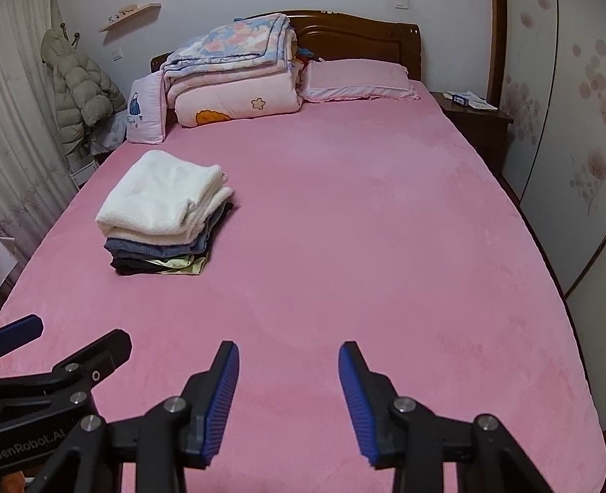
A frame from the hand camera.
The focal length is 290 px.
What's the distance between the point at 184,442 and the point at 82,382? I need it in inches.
2.4 inches
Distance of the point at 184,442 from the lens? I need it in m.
0.068 metres
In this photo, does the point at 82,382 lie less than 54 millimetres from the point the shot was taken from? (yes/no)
No
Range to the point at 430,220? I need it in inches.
26.9 inches
